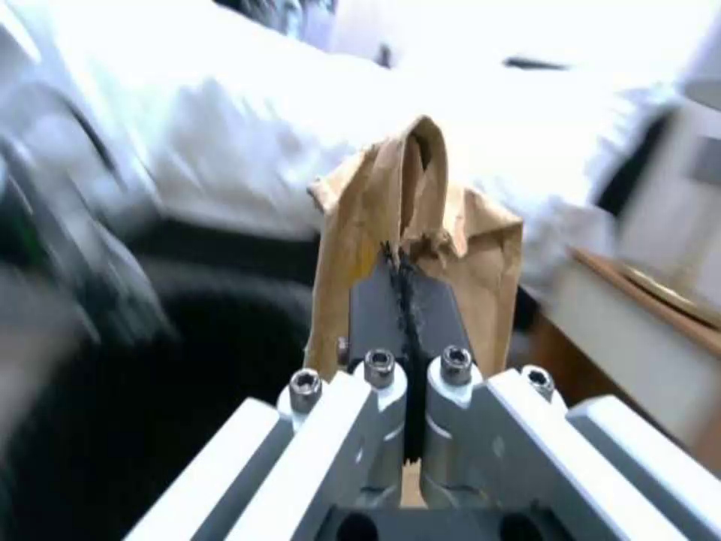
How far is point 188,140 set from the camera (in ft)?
1.99

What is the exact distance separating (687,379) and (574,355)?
32.7 centimetres

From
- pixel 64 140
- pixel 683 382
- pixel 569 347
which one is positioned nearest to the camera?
pixel 64 140

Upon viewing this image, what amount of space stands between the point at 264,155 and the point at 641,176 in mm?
1166

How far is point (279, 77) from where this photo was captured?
0.65m

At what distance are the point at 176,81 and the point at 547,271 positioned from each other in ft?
2.88

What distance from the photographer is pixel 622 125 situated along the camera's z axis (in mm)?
1091

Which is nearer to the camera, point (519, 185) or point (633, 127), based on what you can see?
point (519, 185)

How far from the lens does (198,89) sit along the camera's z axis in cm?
59.2

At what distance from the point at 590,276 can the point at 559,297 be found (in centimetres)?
10.1

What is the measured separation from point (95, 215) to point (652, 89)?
56.23 inches

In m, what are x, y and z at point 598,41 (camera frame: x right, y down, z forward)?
(0.837, -0.612, 1.284)

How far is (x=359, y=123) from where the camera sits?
2.351 feet

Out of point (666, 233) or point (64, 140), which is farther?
point (666, 233)

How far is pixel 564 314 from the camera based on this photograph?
39.63 inches

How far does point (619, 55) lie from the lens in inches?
48.64

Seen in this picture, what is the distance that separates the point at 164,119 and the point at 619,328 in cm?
102.0

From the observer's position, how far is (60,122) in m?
0.54

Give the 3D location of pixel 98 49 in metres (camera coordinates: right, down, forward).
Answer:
(-0.385, -0.243, 0.528)

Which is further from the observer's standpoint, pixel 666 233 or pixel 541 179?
pixel 666 233

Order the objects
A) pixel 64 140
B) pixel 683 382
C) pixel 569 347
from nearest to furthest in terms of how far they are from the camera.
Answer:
pixel 64 140, pixel 683 382, pixel 569 347

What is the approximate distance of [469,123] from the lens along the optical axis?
87.6cm

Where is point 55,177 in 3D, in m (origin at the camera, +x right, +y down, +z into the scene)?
(-0.477, -0.110, 0.562)
